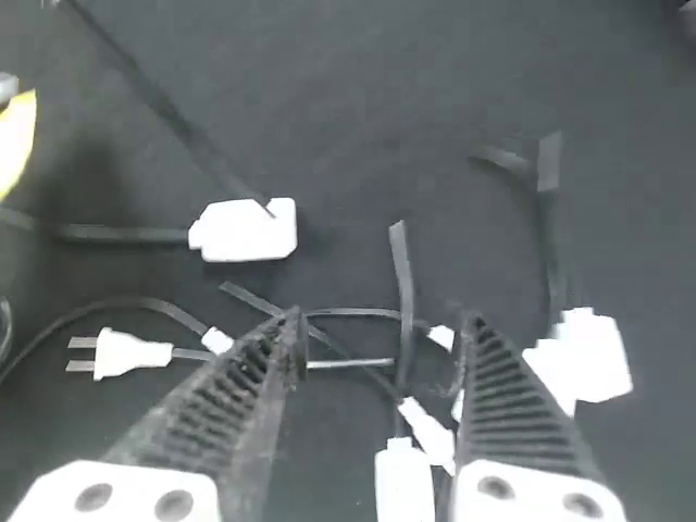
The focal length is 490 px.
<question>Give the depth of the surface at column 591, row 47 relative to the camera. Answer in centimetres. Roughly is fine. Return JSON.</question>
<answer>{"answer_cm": 33}</answer>
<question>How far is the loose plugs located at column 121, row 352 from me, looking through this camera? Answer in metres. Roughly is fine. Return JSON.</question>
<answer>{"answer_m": 0.28}</answer>
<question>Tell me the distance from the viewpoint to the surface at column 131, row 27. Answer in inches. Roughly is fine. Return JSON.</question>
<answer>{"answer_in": 11}</answer>
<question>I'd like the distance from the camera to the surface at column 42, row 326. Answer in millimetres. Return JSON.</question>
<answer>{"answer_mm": 277}</answer>
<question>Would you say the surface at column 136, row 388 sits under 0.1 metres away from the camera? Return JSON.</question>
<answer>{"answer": false}</answer>
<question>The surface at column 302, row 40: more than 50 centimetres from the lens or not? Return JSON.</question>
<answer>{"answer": false}</answer>
